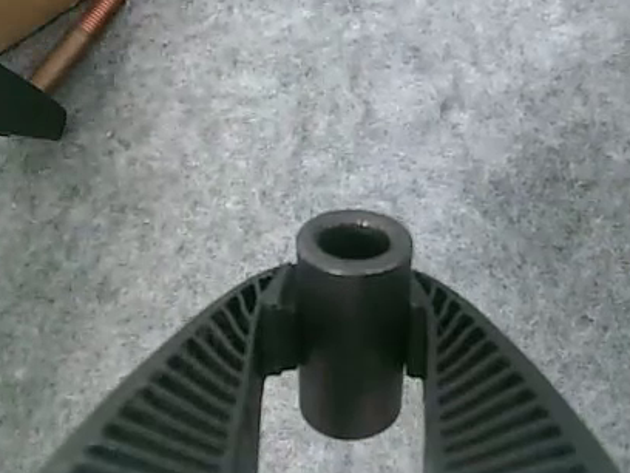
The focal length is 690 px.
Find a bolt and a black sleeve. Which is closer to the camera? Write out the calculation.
Bolt: pixel (82, 50), depth: about 28.2 cm
Black sleeve: pixel (352, 351), depth: about 11.7 cm
Compare the depths: 11.7 < 28.2
Answer: black sleeve
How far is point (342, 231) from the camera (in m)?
0.125
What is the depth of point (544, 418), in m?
0.093
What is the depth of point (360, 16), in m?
0.258
